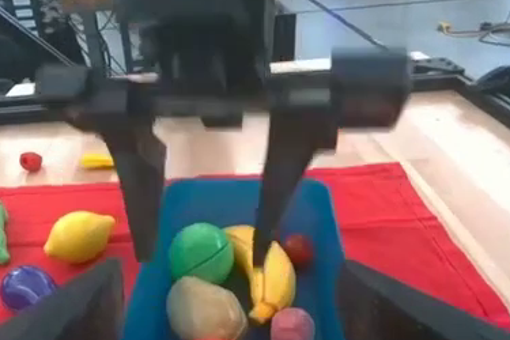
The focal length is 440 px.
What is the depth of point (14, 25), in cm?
57.6
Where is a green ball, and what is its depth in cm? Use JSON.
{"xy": [200, 249], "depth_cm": 31.5}
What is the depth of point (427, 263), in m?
0.347
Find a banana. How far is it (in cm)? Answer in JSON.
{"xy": [272, 279], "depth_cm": 30.6}
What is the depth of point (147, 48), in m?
0.215
